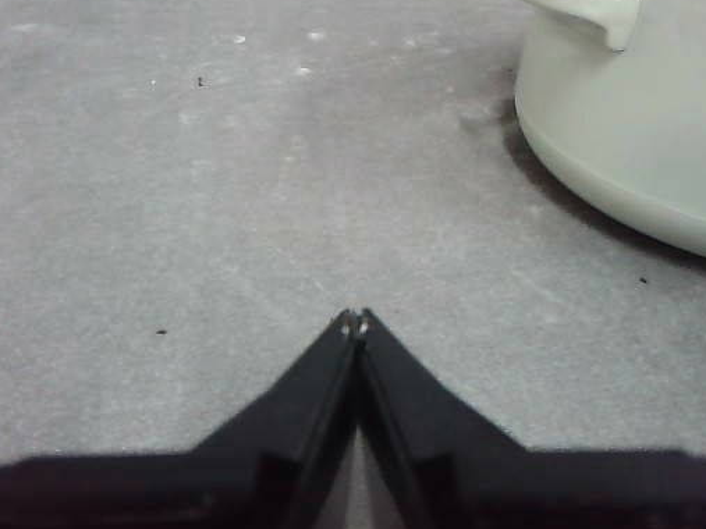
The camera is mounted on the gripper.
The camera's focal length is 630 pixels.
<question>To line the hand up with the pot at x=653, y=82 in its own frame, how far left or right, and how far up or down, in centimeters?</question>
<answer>right: 12.3 cm, up: 2.6 cm</answer>
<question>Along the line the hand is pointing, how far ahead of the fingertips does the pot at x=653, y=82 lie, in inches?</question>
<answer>around 5.9 in</answer>
